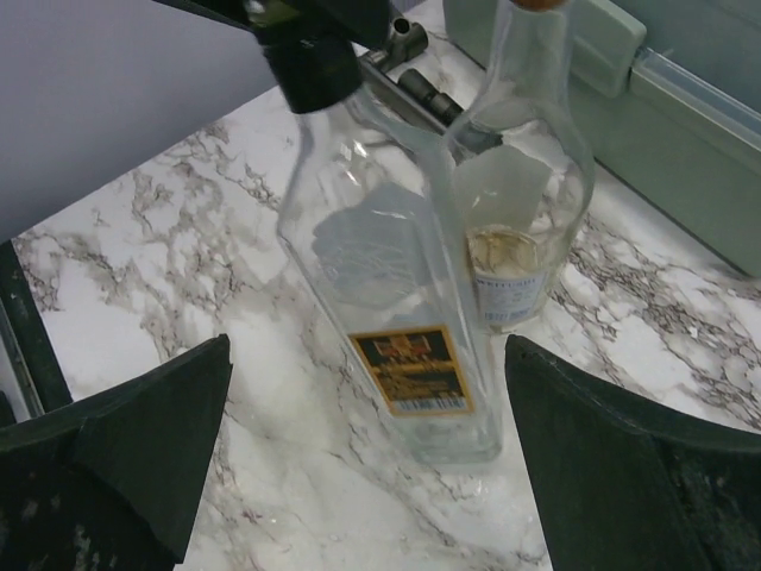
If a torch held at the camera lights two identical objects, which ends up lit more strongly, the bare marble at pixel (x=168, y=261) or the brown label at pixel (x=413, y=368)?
the brown label

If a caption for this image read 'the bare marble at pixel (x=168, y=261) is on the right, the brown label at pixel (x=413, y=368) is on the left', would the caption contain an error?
yes

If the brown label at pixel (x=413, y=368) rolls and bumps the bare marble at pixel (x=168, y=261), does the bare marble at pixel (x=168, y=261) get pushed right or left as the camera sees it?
left

